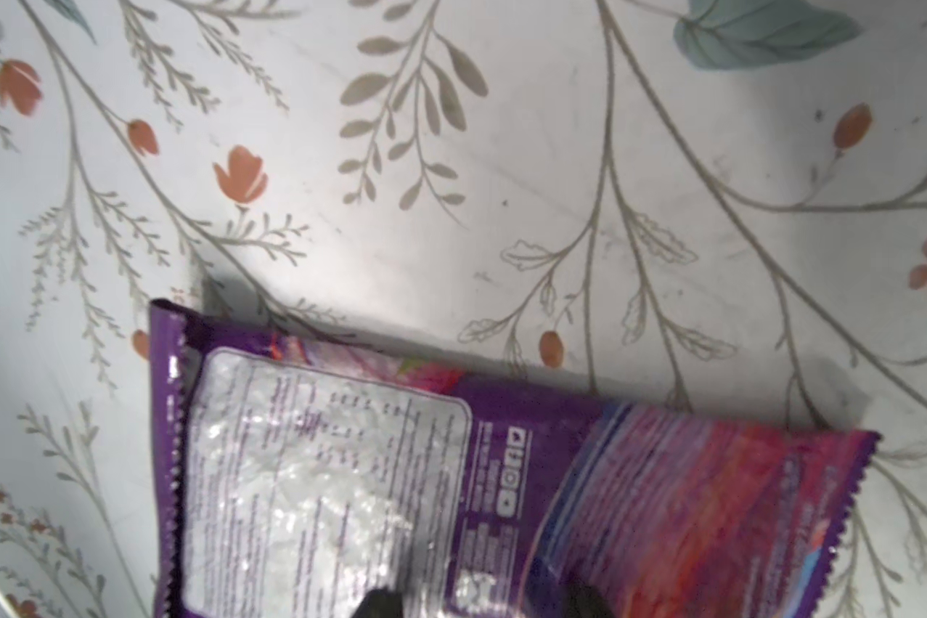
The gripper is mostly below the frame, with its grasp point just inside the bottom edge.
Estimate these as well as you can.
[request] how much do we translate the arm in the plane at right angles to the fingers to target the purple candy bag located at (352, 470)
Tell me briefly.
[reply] Go 0.026 metres left and 0.017 metres up.
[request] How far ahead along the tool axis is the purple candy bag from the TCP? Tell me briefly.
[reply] Looks like 0.018 metres.
